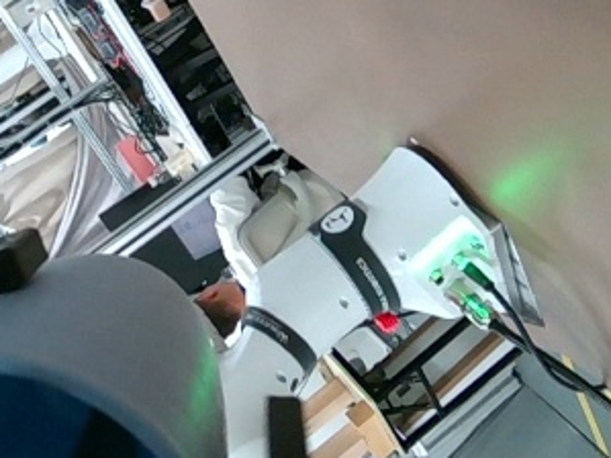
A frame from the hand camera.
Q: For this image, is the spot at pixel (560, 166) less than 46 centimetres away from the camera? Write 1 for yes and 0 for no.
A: 0
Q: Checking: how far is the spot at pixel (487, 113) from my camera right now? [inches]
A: 26.9
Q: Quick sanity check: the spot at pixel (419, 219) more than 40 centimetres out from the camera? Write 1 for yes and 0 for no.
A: 1
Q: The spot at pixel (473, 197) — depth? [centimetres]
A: 84.5
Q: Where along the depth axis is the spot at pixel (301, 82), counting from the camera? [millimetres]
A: 1125
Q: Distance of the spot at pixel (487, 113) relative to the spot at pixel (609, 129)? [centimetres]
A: 15.3
